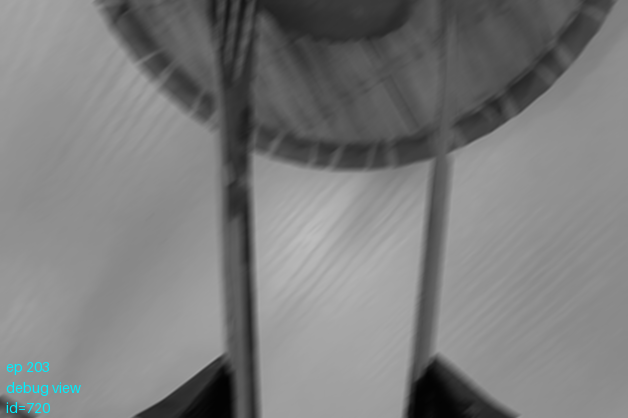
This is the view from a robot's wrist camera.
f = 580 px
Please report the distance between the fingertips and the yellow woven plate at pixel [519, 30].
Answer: 5.1 inches.
